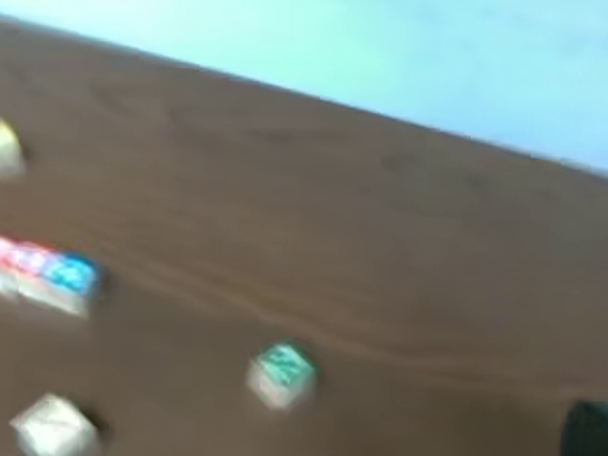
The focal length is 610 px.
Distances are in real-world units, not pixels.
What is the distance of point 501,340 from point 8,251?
0.406 m

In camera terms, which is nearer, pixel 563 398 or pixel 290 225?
pixel 563 398

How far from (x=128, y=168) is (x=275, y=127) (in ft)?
0.577

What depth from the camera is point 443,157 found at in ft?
2.281

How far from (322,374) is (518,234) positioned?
272mm

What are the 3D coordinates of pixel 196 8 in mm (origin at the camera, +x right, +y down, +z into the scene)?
(-131, -266, 729)

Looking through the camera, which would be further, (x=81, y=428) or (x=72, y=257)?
(x=72, y=257)

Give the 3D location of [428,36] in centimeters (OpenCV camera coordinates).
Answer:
(13.9, -21.6, 70.1)

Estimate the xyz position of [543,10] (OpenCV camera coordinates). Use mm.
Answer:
(250, -230, 663)

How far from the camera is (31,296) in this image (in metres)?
0.466

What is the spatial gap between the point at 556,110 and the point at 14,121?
1.979ft

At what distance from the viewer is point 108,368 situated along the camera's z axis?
439 millimetres

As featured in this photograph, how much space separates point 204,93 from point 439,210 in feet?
0.985

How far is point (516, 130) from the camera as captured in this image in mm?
750

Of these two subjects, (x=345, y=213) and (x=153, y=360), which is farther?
(x=345, y=213)

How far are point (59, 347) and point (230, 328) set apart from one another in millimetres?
131

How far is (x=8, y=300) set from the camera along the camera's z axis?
46.3 cm

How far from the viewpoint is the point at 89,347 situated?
44.7 cm

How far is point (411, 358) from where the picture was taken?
49.2 centimetres

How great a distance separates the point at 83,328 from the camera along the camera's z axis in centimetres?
45.8

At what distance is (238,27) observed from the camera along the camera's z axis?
735 mm

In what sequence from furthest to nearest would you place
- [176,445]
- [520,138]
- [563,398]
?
[520,138] > [563,398] > [176,445]

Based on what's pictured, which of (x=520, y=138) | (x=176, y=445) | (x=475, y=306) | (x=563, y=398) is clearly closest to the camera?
(x=176, y=445)
